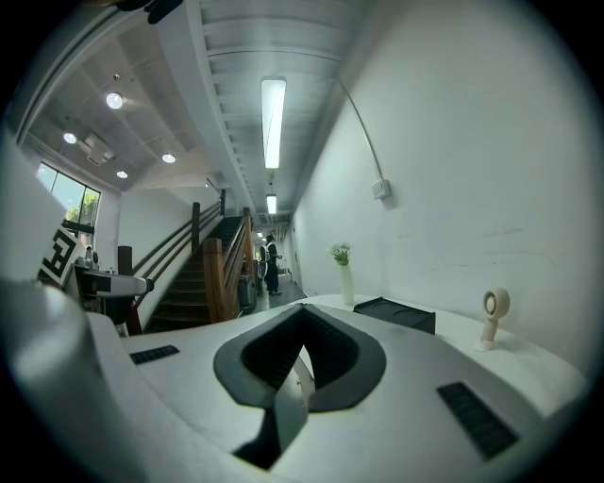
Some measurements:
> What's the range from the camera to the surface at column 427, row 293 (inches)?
approximately 18.8 in
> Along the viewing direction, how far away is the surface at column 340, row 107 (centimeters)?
approximately 98.1 cm
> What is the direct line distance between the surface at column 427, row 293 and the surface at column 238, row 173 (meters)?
approximately 2.807 m
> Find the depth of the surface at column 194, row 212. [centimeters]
approximately 332.4 cm
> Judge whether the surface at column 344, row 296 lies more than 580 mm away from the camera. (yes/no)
yes
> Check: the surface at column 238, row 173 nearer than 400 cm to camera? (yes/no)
yes
